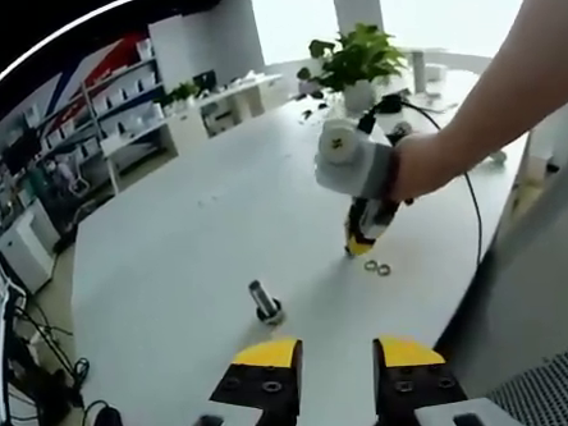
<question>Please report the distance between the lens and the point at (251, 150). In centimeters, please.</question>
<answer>About 91.4 centimeters from the camera.</answer>
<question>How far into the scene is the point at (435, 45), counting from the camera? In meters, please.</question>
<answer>1.918 meters.</answer>
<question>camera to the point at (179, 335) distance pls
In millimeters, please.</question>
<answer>Depth: 360 millimeters.</answer>
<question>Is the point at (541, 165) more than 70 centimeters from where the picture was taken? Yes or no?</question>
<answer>Yes.</answer>
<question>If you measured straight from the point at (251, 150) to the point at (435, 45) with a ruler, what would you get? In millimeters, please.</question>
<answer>About 2278 millimeters, straight-line.</answer>
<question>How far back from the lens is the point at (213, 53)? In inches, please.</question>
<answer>Maybe 199.7 inches.</answer>
